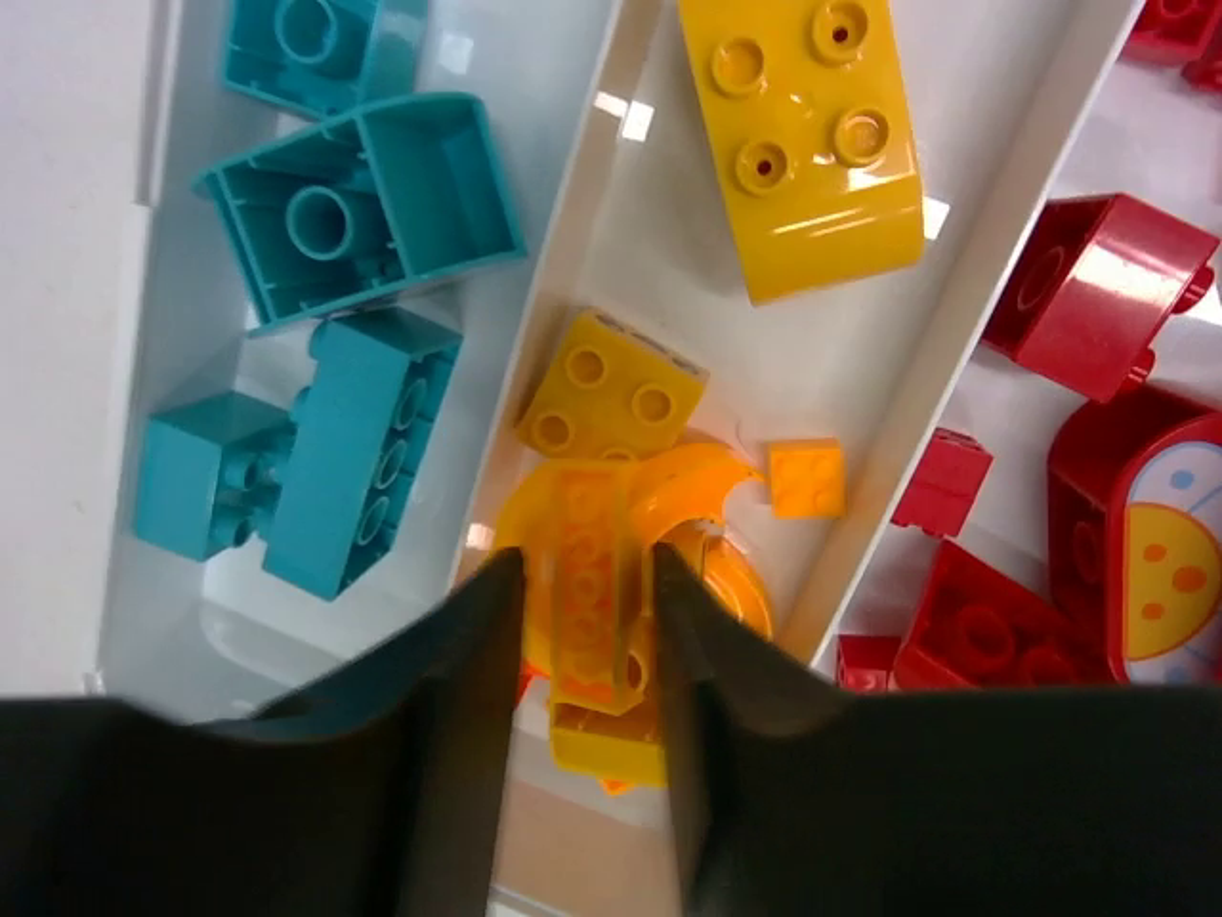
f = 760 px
Q: Which would be the incorrect pick if the instruction was 'take the one on the right in this view', the glossy red lego seen at (1110, 266) or the orange lego seen at (808, 467)?
A: The orange lego.
Q: After turning the printed photo 360 degrees, which side of the orange lego seen at (808, 467) is the glossy red lego seen at (1110, 266) on, left or right?
A: Right.
